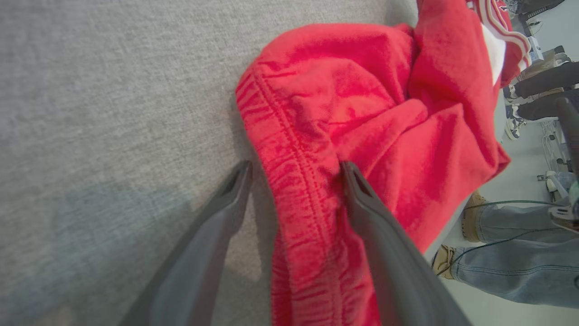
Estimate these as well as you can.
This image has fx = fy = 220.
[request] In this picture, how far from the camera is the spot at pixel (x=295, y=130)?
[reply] 9.0 centimeters.
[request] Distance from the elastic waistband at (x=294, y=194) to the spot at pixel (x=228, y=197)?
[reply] 2.6 centimeters.
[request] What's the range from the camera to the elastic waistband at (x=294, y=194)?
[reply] 8.9 centimeters.
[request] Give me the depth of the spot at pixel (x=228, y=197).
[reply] 8.3 centimeters.
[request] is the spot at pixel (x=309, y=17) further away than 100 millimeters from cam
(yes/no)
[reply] Yes.
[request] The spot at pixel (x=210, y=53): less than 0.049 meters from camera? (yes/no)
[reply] No.
